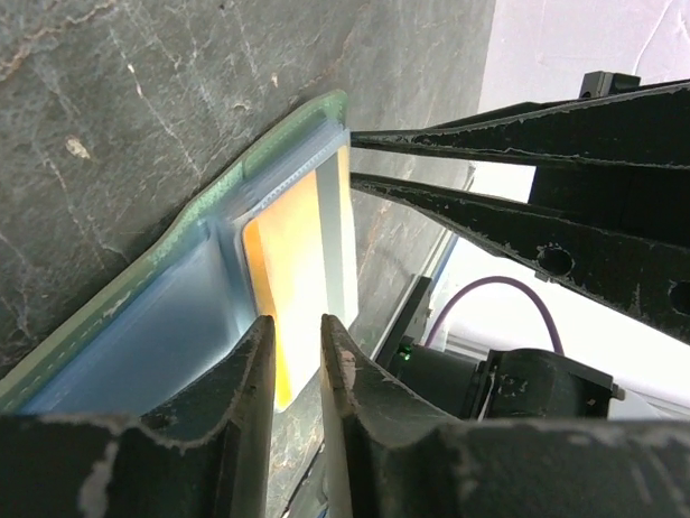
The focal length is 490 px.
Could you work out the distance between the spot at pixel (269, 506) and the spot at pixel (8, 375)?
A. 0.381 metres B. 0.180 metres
B
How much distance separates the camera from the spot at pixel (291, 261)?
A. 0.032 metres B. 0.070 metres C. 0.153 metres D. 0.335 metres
C
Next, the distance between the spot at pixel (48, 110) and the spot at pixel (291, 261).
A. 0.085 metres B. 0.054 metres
A
